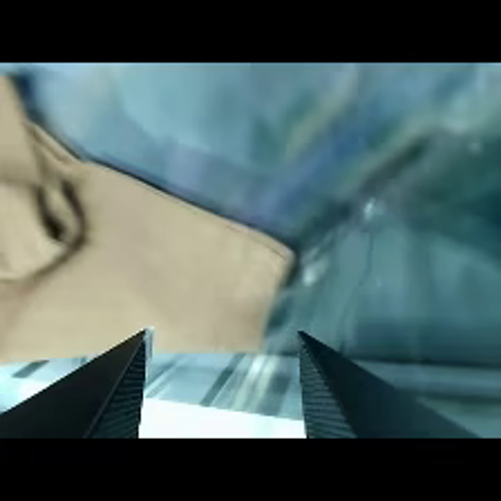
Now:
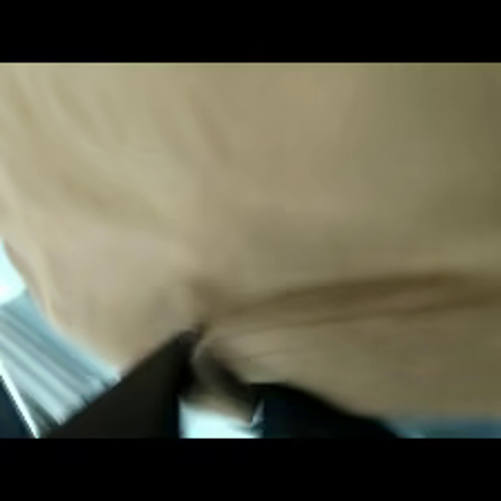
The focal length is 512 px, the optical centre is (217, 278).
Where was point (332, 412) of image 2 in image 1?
on the gripper
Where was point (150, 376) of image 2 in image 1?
on the gripper
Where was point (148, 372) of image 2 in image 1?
on the gripper
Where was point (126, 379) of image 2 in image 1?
on the gripper
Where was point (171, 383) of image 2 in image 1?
on the gripper
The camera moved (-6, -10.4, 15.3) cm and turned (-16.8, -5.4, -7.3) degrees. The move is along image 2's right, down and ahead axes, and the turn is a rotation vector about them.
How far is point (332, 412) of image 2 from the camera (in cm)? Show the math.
Match in image 1: it moves with the camera, so can't triangulate
Estimated depth ≈ 11.0 cm
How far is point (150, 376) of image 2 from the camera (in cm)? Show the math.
Match in image 1: it moves with the camera, so can't triangulate
Estimated depth ≈ 12.8 cm
